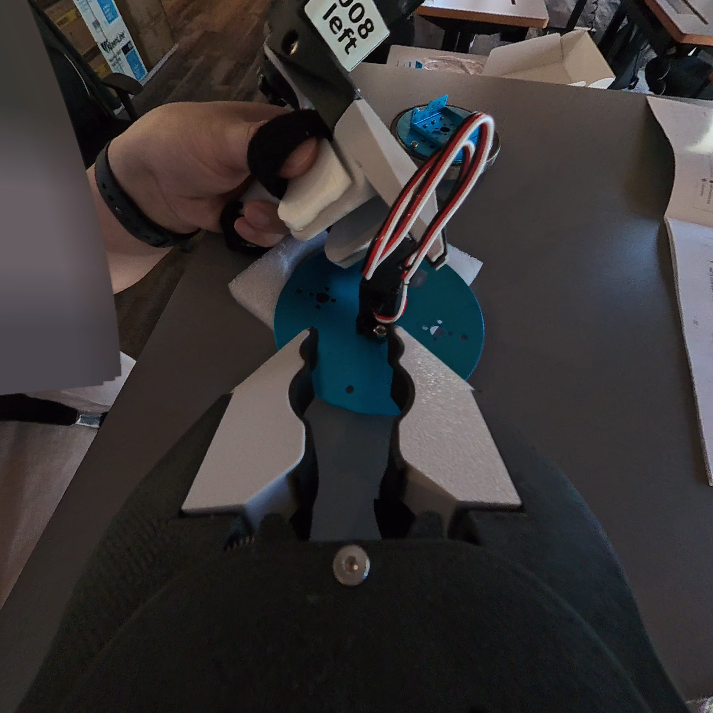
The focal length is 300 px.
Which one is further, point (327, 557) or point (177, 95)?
point (177, 95)

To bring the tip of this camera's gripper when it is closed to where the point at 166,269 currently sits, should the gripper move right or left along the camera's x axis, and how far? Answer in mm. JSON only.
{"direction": "left", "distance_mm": 1059}

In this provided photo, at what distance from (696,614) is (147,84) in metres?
3.93

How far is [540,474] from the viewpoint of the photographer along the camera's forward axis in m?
0.07

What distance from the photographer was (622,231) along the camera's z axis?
0.760 feet

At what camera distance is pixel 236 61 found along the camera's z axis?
2779mm

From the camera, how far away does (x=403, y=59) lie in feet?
4.46

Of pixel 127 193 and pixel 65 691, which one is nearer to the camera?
pixel 65 691

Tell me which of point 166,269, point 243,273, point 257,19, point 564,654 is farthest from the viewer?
point 257,19

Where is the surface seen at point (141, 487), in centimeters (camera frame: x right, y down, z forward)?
(-4.8, 2.9, 6.7)

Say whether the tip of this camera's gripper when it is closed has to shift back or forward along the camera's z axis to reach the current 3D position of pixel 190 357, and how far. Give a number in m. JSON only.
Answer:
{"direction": "forward", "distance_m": 0.021}

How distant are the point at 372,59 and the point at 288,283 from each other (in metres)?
2.60

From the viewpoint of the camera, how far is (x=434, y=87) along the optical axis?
1.061ft

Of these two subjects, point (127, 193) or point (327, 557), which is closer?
point (327, 557)

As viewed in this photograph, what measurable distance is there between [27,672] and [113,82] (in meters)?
2.06

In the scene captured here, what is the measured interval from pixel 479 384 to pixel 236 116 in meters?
0.19

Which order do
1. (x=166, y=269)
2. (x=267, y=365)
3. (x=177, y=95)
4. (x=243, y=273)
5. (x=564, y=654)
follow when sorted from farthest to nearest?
(x=177, y=95), (x=166, y=269), (x=243, y=273), (x=267, y=365), (x=564, y=654)

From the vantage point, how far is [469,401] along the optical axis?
0.09 m

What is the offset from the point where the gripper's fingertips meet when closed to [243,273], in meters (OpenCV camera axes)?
(-0.068, -0.038, 0.033)

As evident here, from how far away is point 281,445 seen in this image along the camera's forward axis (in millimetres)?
76

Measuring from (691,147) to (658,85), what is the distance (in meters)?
2.58

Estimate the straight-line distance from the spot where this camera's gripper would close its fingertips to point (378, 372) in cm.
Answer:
2.6

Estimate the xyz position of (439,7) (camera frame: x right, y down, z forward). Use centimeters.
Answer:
(42.1, -176.7, 151.7)

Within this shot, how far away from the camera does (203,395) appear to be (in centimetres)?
16.4

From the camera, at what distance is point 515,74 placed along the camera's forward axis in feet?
3.58

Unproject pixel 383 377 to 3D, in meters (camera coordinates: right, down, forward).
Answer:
(0.014, 0.011, 0.158)

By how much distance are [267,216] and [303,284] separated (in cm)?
4.2
